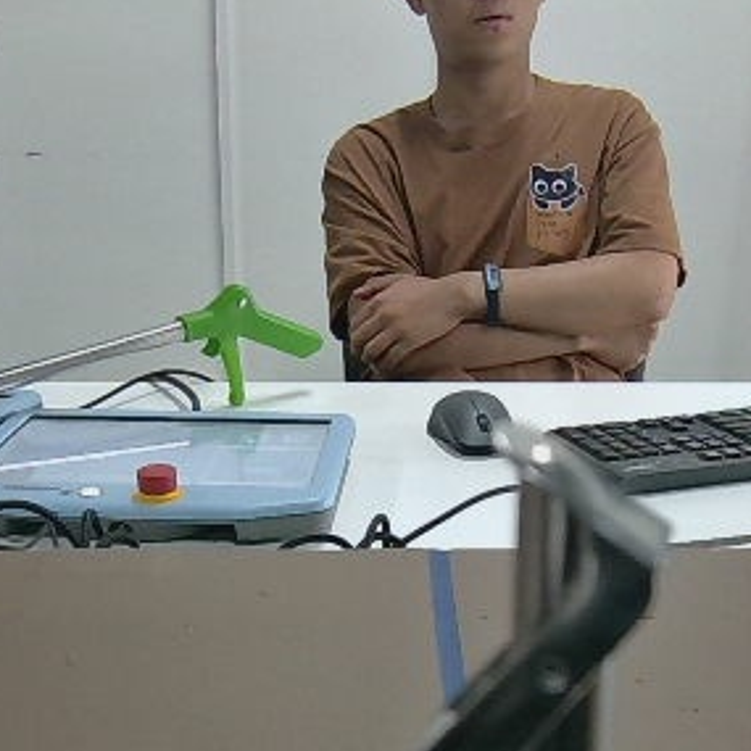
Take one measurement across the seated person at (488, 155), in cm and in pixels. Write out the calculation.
Physical size ≈ 42.1 cm
Edges: (328, 155), (665, 155)
Size in the image = 665 - 328 = 337 px
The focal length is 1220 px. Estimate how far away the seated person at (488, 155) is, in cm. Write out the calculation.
Depth = focal length · physical size / size in the image = 1220 · 42.1 / 337 = 152.4 cm
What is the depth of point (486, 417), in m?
1.093
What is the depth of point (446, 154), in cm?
149.8
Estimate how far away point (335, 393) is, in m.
1.246
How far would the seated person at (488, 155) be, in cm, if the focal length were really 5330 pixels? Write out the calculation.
Depth = focal length · physical size / size in the image = 5330 · 42.1 / 337 = 665.9 cm
